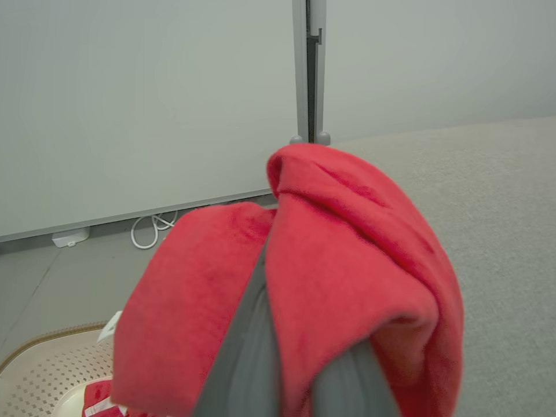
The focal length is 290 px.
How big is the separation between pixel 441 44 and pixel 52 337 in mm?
1047

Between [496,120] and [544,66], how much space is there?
194 mm

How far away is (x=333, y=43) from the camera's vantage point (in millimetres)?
671

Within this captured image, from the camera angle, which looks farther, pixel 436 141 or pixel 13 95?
pixel 13 95

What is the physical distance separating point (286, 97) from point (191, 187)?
37.1cm

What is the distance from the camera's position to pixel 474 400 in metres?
0.19

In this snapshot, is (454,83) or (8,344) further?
(454,83)

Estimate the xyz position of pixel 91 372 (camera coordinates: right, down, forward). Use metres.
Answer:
(-0.347, 0.307, 0.539)

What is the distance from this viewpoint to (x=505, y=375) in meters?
0.19

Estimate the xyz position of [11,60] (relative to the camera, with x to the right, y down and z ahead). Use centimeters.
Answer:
(-54.9, -30.5, 58.7)

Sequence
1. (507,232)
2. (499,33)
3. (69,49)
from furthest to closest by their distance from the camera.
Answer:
1. (499,33)
2. (69,49)
3. (507,232)

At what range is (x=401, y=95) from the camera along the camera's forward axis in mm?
774

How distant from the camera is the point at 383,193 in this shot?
0.08 meters

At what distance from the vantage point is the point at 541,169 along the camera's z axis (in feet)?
1.18

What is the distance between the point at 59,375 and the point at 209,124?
603mm

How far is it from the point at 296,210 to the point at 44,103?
0.81 m

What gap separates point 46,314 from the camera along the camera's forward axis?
2.320ft

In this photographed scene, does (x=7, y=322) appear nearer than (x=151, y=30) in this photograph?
No

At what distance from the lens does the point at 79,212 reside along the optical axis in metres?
0.83

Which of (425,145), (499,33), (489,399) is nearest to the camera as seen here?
(489,399)

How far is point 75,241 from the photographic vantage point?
897 mm

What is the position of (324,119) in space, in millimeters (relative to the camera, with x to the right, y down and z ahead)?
(129, -253, 792)

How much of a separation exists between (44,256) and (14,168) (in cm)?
28.5
